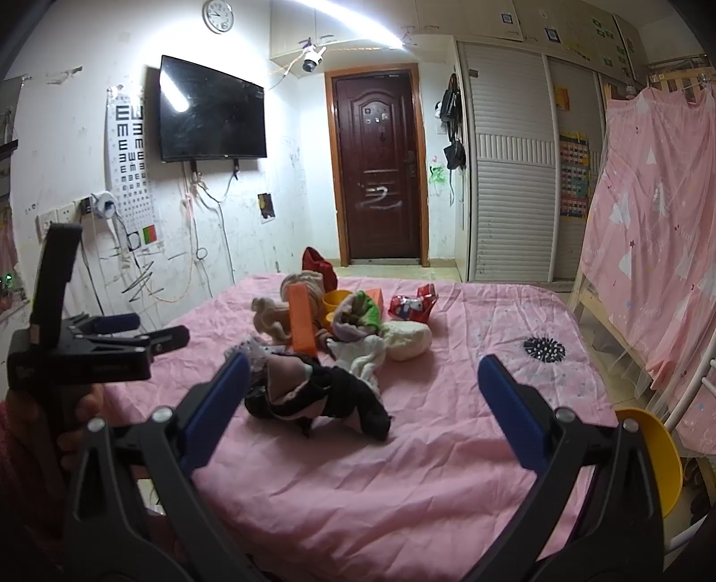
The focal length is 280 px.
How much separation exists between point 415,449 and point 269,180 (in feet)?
7.009

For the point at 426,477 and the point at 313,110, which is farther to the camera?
the point at 313,110

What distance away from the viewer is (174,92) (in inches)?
32.55

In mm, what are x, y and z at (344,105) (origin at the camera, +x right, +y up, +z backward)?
(-179, 1759, -2348)

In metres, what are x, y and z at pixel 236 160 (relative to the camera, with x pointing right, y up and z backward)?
(-0.796, 0.766, -1.480)

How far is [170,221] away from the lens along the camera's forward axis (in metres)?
1.035

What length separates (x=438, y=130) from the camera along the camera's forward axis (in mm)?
2199

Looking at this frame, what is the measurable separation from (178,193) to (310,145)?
5.664 feet

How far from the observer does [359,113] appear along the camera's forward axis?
2.375 metres

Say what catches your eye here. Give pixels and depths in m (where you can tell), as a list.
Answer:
- yellow bin (658,461)
- red wrapper (412,307): 0.326 m
- orange box (301,320): 0.292 m

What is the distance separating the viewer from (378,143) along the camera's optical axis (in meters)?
2.478

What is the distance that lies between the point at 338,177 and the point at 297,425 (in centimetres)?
263.6

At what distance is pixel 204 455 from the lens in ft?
0.203

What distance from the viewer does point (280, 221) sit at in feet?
7.085

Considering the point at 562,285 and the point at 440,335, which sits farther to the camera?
the point at 562,285

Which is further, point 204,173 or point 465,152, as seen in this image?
point 465,152

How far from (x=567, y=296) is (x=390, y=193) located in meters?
1.918

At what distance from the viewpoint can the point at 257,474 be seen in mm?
148
